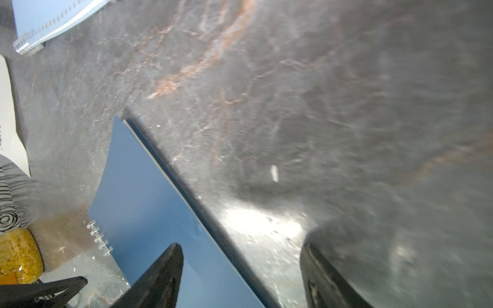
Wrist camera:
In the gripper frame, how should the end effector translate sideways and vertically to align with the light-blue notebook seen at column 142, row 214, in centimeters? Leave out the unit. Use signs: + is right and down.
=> [-9.7, 3.7]
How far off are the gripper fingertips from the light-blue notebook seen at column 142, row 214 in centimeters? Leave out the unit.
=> 12.0
